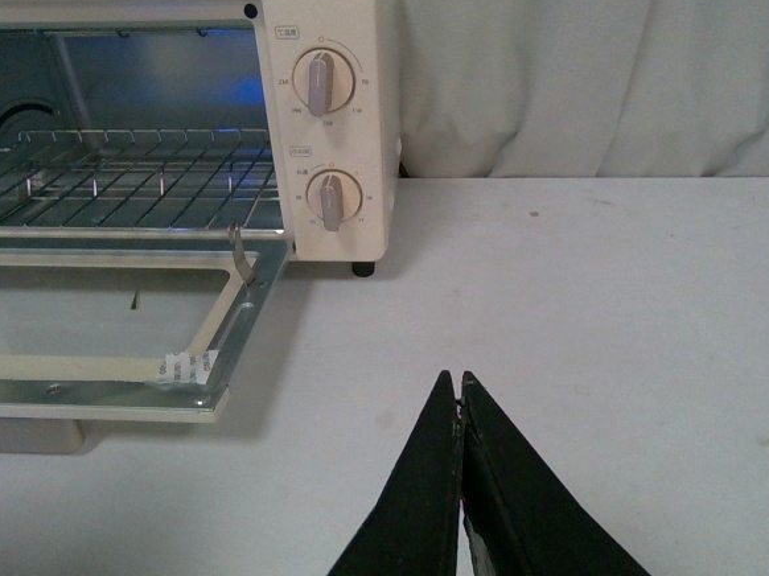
Question: What lateral offset separates the oven at (366, 115) from the gripper's fingertips? Say it as you would aloud.
Answer: Left by twenty-nine millimetres.

